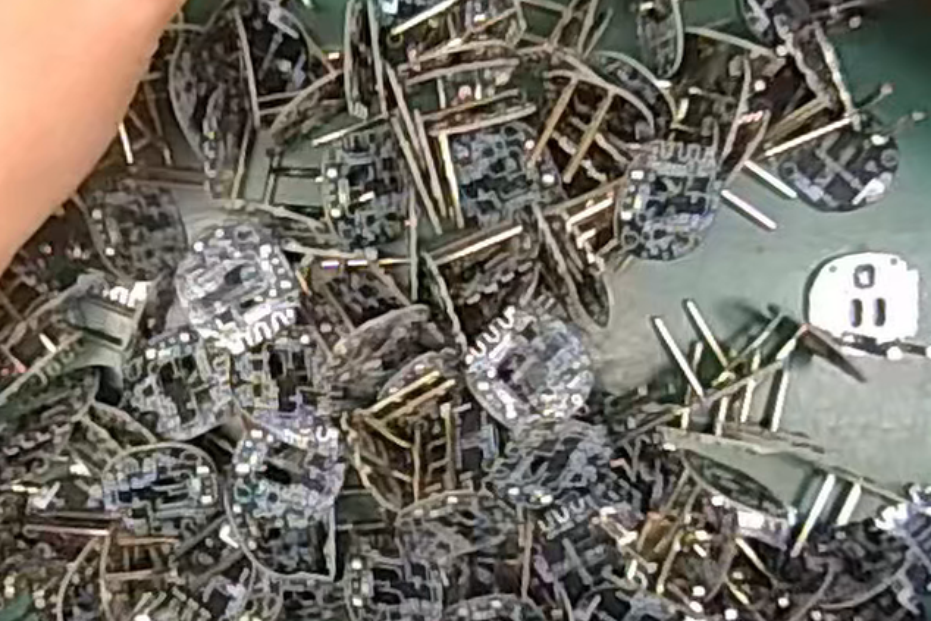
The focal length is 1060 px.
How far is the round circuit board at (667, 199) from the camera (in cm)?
20.8
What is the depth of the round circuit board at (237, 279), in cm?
20.9
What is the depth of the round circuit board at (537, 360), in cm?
20.7
